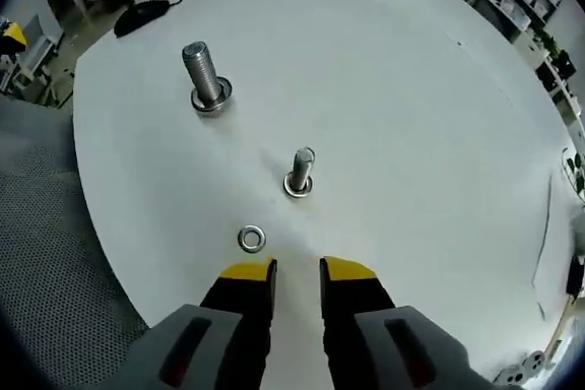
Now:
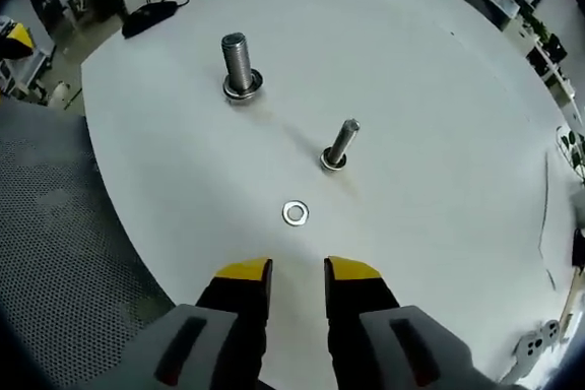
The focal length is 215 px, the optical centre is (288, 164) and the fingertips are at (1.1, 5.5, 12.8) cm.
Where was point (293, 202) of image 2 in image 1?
[250, 228]
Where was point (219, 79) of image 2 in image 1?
[189, 88]
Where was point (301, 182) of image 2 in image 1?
[261, 206]
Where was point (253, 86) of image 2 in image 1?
[222, 96]
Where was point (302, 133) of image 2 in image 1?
[267, 151]
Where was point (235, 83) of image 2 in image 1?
[202, 94]
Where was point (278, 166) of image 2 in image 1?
[239, 186]
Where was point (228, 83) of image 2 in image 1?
[196, 93]
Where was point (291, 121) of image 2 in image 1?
[258, 137]
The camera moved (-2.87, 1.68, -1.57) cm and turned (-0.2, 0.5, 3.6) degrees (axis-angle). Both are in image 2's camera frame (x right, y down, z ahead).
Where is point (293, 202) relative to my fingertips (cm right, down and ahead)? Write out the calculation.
Same point in image 1: (250, 228)
Lens distortion: small
Without the rotation = (250, 228) rotated by (0.2, -0.5, -3.6) degrees = (252, 230)
Disparity in x = 252 - 293 = -41 px
Pixels from centre = 252 - 288 = -36 px
Depth = (focal length × move right - pixels from centre × move ahead) / disparity = (215 × (-2.87) - (-36) × (-1.57)) / (-41) = (-617.05 - 56.52) / (-41) = -673.57 / (-41) = 16.4 cm
Right of the camera = (x - centre x) × depth / focal length = (293 - 288) × 16.4 / 215 = 0.4 cm
Down from the camera = (y - centre y) × depth / focal length = (202 - 164) × 16.4 / 215 = 2.9 cm
From the fingertips = (right, down, depth) - fingertips = (0.4, 2.9, 16.4) - (1.1, 5.5, 12.8) = (-0.7, -2.6, 3.6) cm
If I closed now, would that point be between the fingertips? no
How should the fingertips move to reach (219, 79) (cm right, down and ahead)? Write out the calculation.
Same point in image 1: (189, 88)
Lens distortion: too large to triangulate
Estimated depth ≈ 20.3 cm
Right of the camera ≈ -7.2 cm
Down from the camera ≈ -8.8 cm
From the fingertips = (right, down, depth) - fingertips = (-7.2, -8.8, 20.3) - (1.1, 5.5, 12.8) = (-8.3, -14.3, 7.5) cm
If I closed now, would that point be between the fingertips? no
